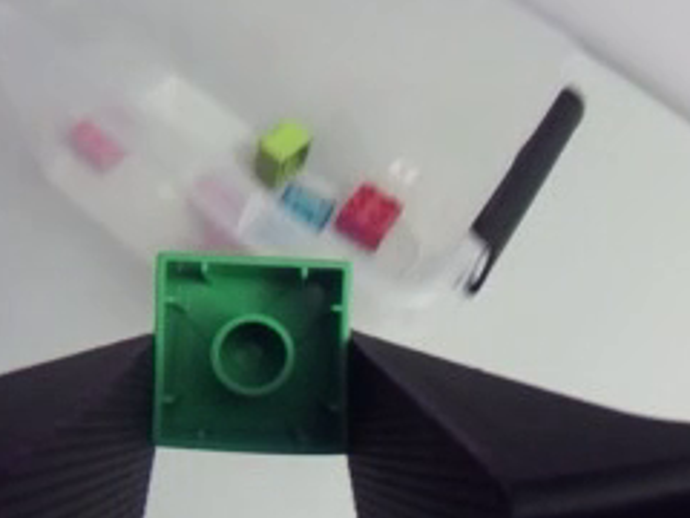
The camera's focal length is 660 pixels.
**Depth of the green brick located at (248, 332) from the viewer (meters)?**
Approximately 0.103 metres.

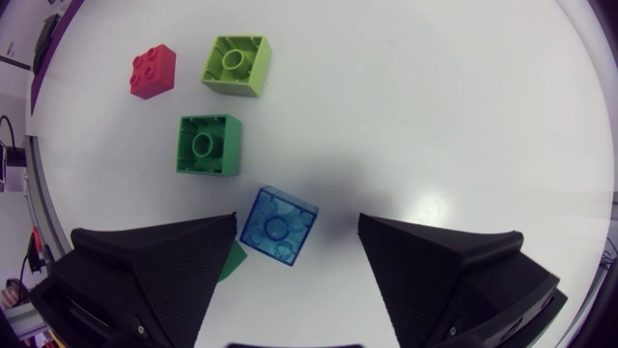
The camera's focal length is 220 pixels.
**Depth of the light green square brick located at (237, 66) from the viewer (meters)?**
Approximately 0.108 metres.

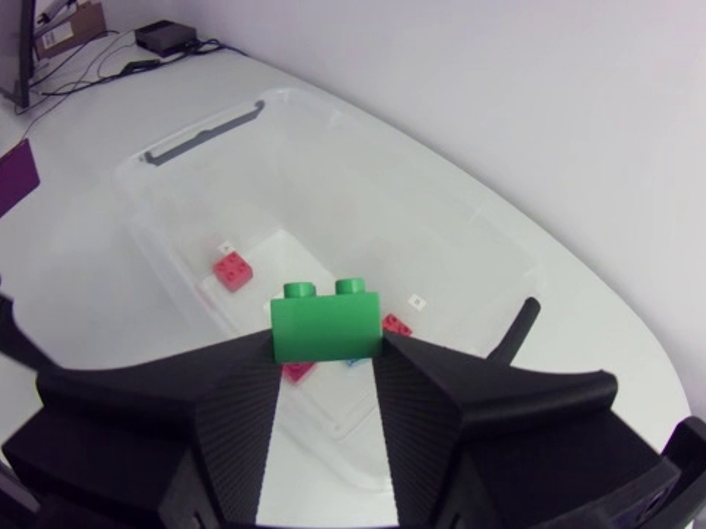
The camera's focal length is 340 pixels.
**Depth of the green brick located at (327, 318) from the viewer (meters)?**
Approximately 0.098 metres.

